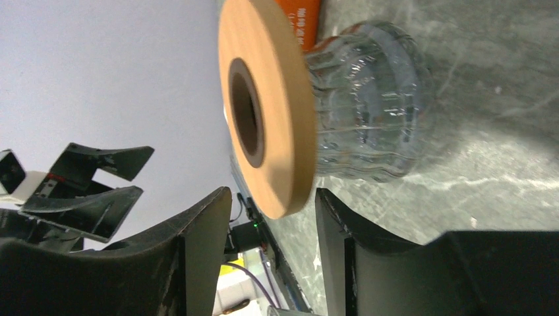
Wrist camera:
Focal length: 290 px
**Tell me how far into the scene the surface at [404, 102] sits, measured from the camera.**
Approximately 154 millimeters.

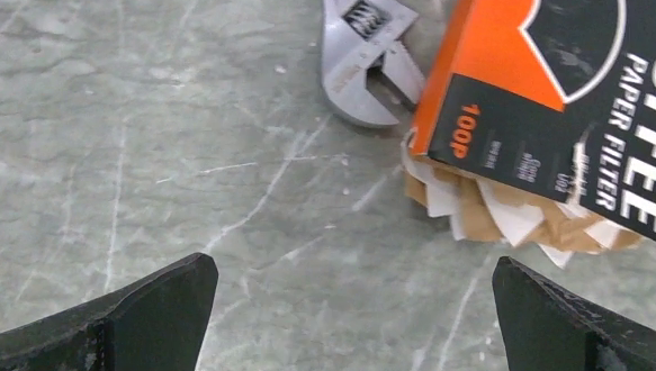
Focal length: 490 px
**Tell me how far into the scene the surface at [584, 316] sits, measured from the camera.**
Approximately 90 millimeters.

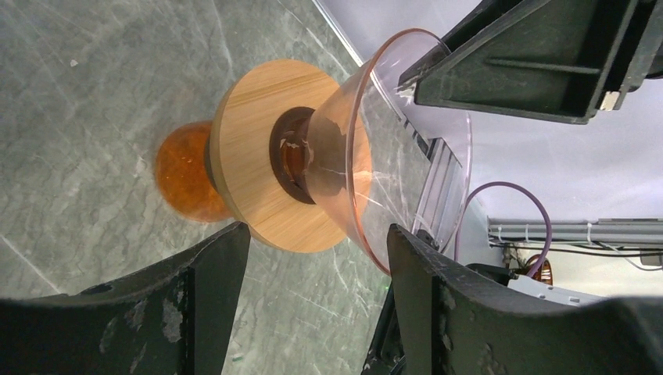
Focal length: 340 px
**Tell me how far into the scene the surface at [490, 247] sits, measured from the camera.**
Approximately 758 millimeters.

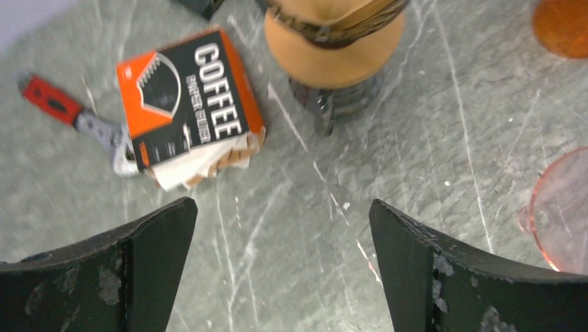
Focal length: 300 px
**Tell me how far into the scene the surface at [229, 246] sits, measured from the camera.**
Approximately 352 millimeters.

